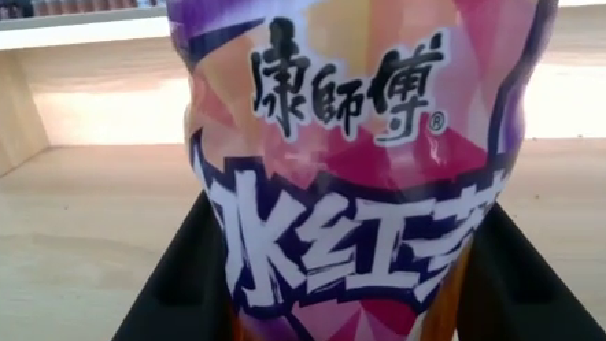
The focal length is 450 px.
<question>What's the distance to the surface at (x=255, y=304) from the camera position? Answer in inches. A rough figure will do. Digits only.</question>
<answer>3</answer>
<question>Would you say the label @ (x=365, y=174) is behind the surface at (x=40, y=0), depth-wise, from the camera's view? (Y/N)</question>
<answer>N</answer>
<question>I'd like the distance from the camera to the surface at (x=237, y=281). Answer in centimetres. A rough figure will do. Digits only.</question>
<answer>8</answer>
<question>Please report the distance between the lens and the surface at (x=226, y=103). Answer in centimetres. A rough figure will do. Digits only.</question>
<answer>6</answer>
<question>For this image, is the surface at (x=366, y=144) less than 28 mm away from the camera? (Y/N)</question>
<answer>N</answer>
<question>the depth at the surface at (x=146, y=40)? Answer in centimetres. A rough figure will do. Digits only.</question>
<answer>56</answer>
